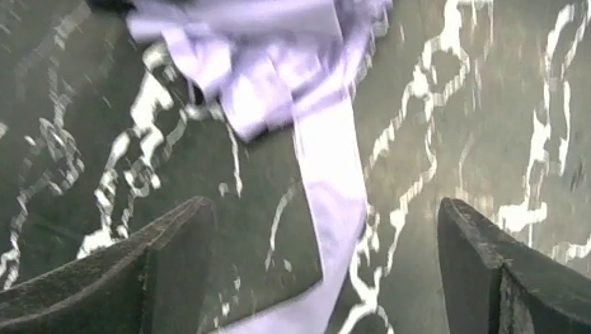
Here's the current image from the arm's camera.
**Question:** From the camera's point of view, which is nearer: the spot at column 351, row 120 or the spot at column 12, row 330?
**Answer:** the spot at column 12, row 330

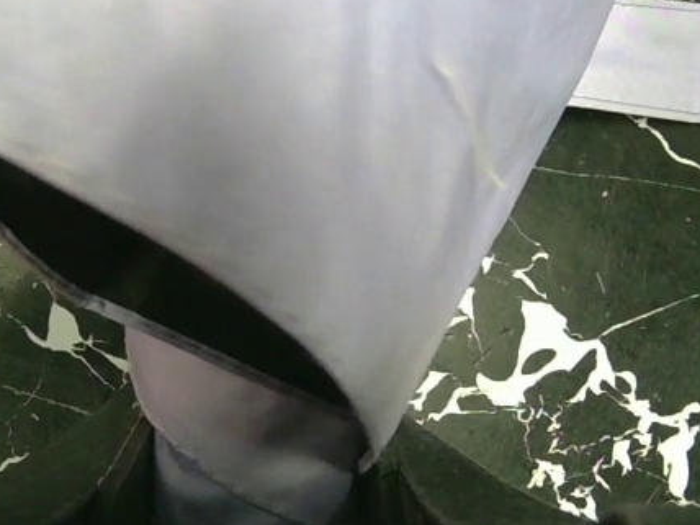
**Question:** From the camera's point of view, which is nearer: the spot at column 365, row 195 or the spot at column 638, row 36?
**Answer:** the spot at column 365, row 195

